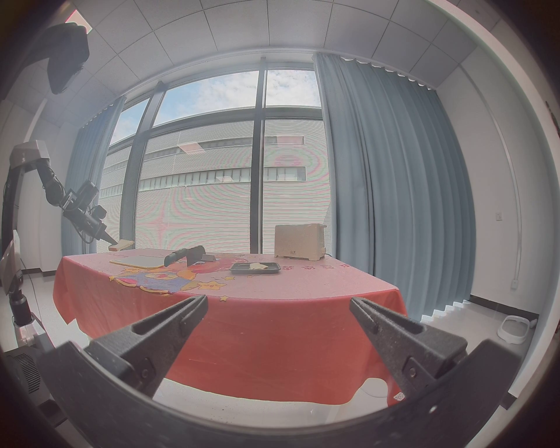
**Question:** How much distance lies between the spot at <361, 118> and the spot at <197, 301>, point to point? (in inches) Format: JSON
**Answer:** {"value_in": 59.6}

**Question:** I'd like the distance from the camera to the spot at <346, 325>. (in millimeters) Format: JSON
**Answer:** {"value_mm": 248}

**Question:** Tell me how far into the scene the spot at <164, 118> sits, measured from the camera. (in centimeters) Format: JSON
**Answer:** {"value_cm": 130.1}

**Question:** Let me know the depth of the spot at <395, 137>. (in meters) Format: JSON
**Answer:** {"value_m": 1.025}

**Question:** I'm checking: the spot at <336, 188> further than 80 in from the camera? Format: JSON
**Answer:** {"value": false}

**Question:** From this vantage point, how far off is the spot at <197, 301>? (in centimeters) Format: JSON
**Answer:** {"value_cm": 8.8}

